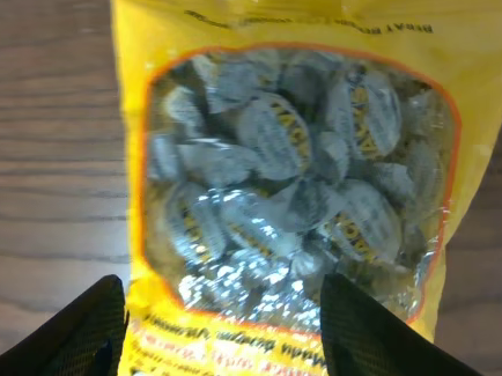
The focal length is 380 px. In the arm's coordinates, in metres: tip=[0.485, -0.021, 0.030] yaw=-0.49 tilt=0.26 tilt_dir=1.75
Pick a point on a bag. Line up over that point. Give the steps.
Bag: pixel (317, 88)
Going straight down, the gripper lands at: (223, 281)
Gap right in the image ≈ 0.023 m
Gap up in the image ≈ 0.053 m
Image right, in the arm's axes = (cos(yaw), sin(yaw)) = (cos(-0.49), sin(-0.49)) = (0.882, -0.471)
Image up, in the arm's axes = (-sin(yaw), cos(yaw)) = (0.471, 0.882)
Move = gap right · image right + gap up · image up = 0.023 · (0.882, -0.471) + 0.053 · (0.471, 0.882) = (0.045, 0.036) m
New position = tip + move = (0.485, -0.021) + (0.045, 0.036) = (0.530, 0.015) m
Distance to move = √(0.045² + 0.036²) = 0.058 m
Lined up already (within 0.02 m)? 0.058 ≥ 0.02, so no
